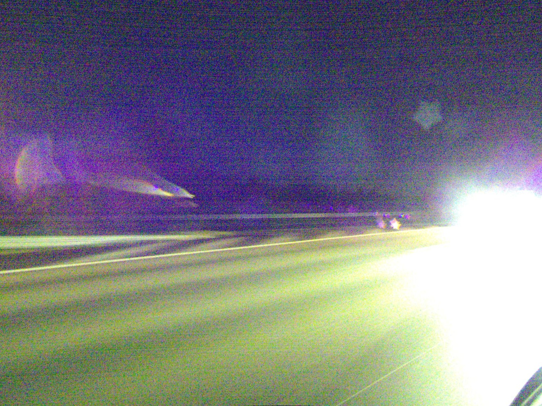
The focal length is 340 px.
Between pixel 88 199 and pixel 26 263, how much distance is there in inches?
629

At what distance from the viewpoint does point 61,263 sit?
8.33 metres

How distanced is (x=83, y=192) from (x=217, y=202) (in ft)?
30.3

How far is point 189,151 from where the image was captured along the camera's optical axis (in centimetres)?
2536

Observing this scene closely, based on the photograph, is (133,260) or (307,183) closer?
(133,260)

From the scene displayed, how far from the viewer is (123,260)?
8.79m

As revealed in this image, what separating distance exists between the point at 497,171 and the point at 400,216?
4622 centimetres

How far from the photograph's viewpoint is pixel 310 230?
1736cm

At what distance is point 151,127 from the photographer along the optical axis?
79.3ft

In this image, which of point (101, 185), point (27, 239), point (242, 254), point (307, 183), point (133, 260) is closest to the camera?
point (133, 260)

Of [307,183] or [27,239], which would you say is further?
[307,183]

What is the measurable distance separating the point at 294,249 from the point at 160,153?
57.7ft

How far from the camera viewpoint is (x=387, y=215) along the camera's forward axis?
33.2 meters

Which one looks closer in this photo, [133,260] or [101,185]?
[133,260]

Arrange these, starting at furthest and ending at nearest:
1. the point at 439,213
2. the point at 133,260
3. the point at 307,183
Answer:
the point at 307,183, the point at 439,213, the point at 133,260

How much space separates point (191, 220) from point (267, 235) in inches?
413

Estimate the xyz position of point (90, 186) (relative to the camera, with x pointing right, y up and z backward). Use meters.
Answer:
(-12.43, 1.10, -23.63)

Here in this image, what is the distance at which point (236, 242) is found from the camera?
1263 cm

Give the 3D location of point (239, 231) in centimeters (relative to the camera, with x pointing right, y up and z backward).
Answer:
(-155, -138, -1672)

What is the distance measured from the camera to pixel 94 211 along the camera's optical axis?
22.7 m

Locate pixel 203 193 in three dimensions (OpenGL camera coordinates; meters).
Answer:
(-5.17, 0.72, -25.90)

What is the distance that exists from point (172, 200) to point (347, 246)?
17.7m

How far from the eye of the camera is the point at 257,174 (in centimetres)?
5826
